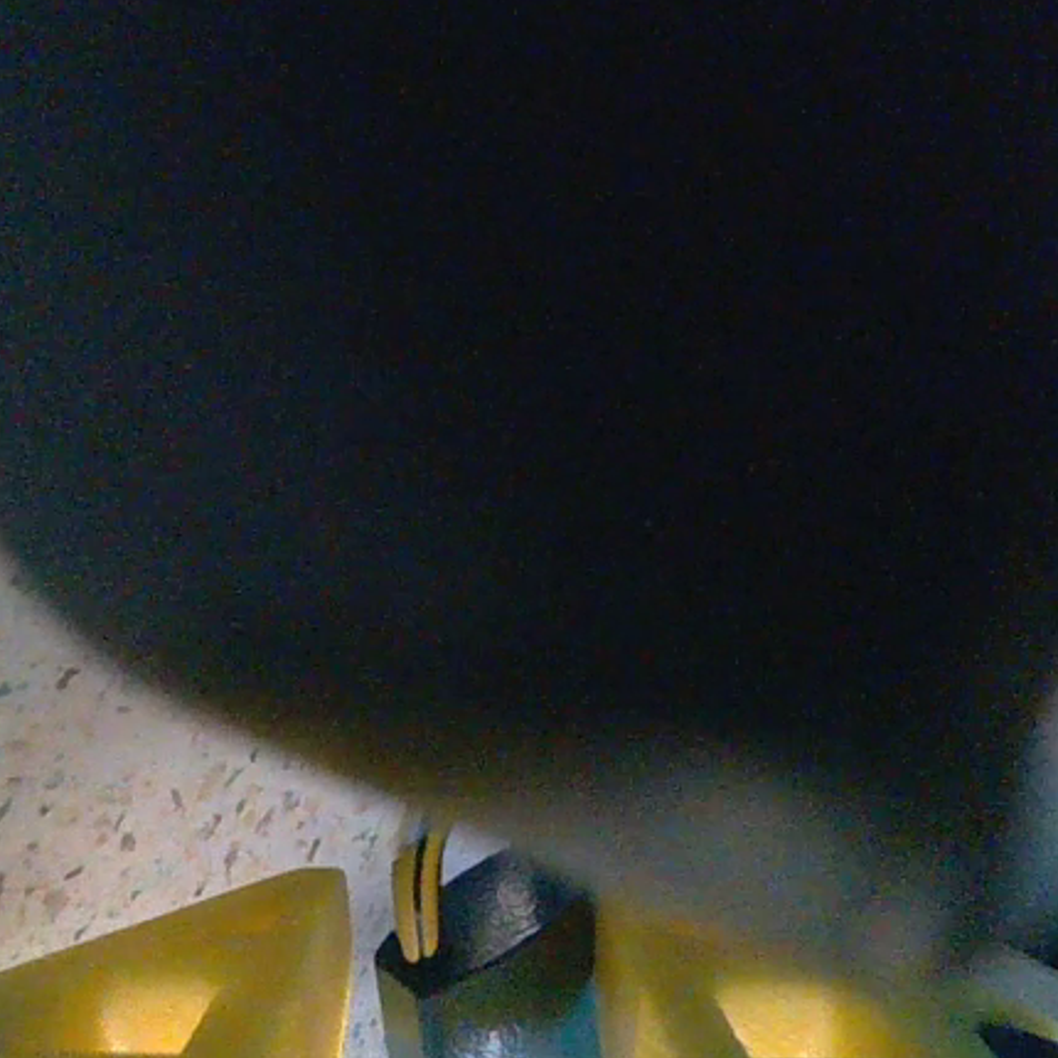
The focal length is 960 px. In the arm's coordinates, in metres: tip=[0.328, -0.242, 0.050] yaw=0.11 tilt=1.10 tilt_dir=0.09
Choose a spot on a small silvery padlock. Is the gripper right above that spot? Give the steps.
Small silvery padlock: at (488, 958)
Spot straight below the gripper: (470, 916)
Offset right in the image: about -0.002 m
Offset up in the image: about -0.003 m
Image right, in the arm's axes = (cos(yaw), sin(yaw)) = (cos(0.11), sin(0.11)) = (0.994, 0.110)
Image up, in the arm's axes = (-sin(yaw), cos(yaw)) = (-0.110, 0.994)
Move = offset right * image right + offset up * image up = -0.002 * (0.994, 0.110) + (-0.003) * (-0.110, 0.994) = (-0.002, -0.003) m
Target = tip + move = (0.328, -0.242) + (-0.002, -0.003) = (0.326, -0.245) m
Length of the move = sqrt((-0.002)^2 + (-0.003)^2) = 0.004 m
Lined up (within 0.02 m)? 0.004 < 0.02, so yes
